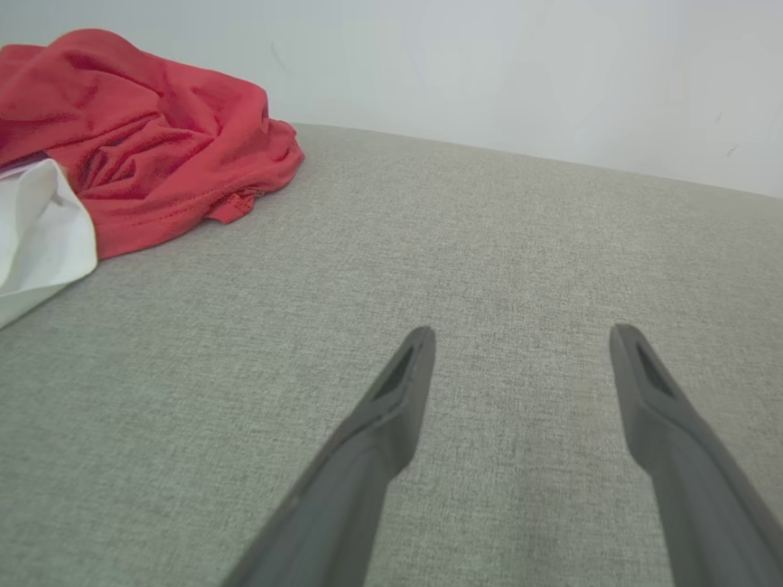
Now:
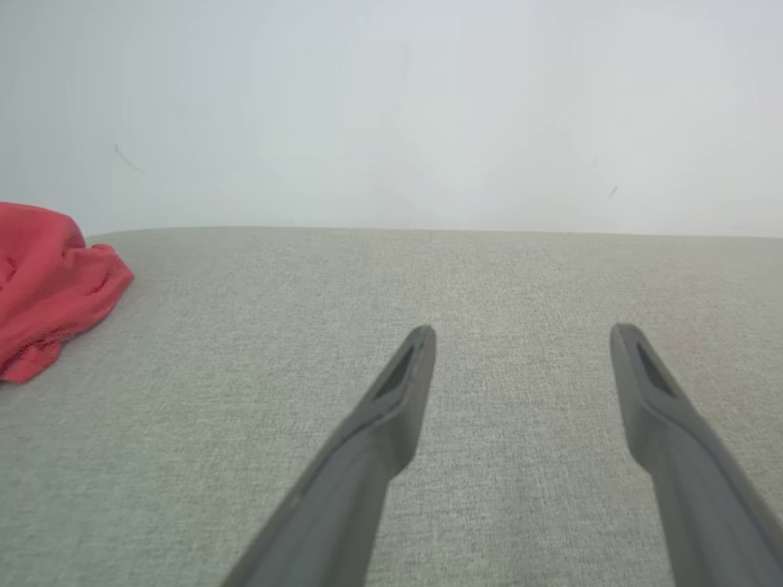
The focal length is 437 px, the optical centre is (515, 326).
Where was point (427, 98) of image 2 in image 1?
[569, 30]
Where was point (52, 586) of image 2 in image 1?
[276, 375]
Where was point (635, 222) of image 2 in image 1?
[751, 188]
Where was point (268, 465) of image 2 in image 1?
[448, 317]
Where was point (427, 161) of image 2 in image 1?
[556, 95]
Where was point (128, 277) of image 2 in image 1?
[301, 156]
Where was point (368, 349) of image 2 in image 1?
[523, 243]
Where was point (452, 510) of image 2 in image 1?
[609, 380]
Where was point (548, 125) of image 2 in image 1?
[685, 72]
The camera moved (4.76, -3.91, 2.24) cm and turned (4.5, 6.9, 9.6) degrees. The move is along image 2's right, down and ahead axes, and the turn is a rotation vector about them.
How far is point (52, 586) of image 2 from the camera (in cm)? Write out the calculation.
Match in image 1: (276, 375)
Lens distortion: too large to triangulate
Depth by eye ~ 13.8 cm
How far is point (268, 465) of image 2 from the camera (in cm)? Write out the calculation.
Match in image 1: (448, 317)
Lens distortion: small
Corrected for the turn = (448, 317) rotated by (-4.5, -6.9, -9.6) degrees = (395, 368)
Shift in x = 395 - 268 = 127 px
Pixels from centre = 395 - 515 = -120 px
Depth = (focal length * move right - pixels from centre * move ahead) / shift = (437 * 4.76 - (-120) * 2.24) / 127 = (2080.12 - (-268.8)) / 127 = 2348.92 / 127 = 18.5 cm
